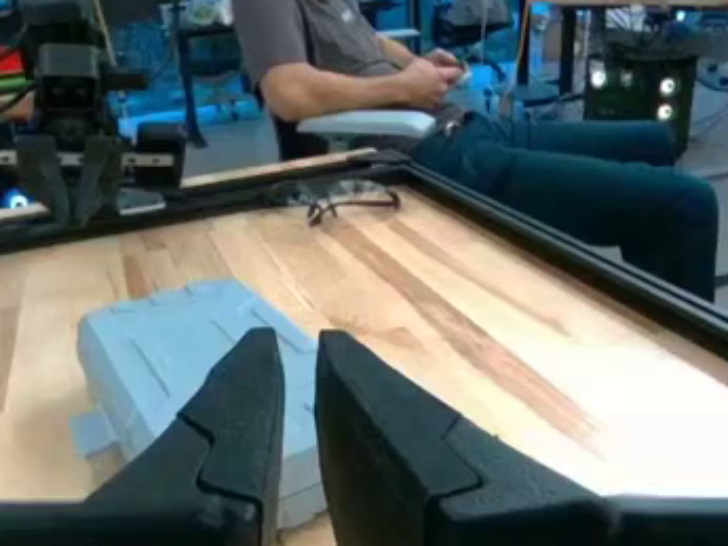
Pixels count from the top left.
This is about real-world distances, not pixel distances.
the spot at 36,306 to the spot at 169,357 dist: 259 millimeters
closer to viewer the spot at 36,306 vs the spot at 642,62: The spot at 36,306
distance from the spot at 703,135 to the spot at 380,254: 3612 millimeters
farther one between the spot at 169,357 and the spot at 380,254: The spot at 380,254
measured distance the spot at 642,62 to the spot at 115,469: 3389 millimeters
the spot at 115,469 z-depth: 360 millimeters
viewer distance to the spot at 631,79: 3340 millimeters
